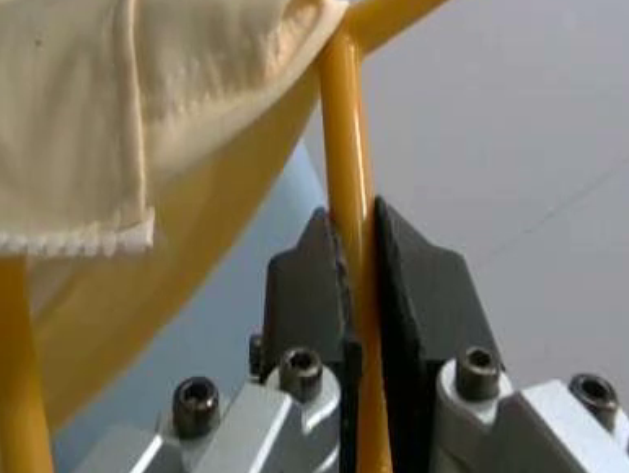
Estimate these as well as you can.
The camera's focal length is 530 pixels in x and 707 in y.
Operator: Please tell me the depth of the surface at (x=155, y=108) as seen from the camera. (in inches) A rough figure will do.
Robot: 5 in
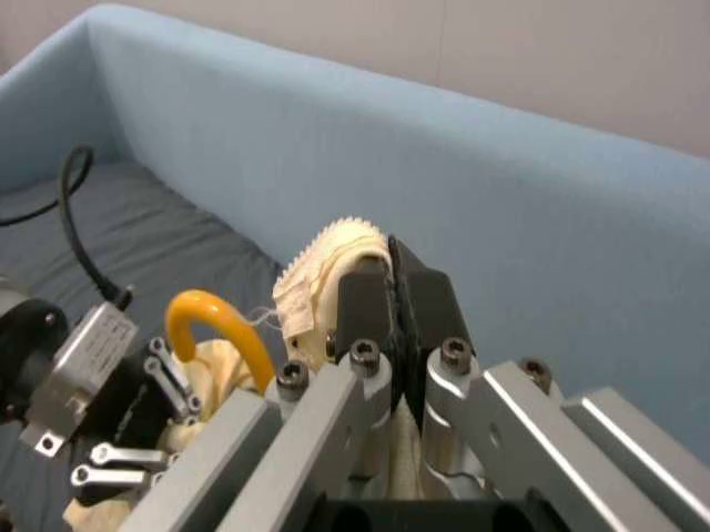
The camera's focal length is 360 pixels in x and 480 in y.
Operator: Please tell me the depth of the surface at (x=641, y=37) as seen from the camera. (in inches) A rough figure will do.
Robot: 19 in
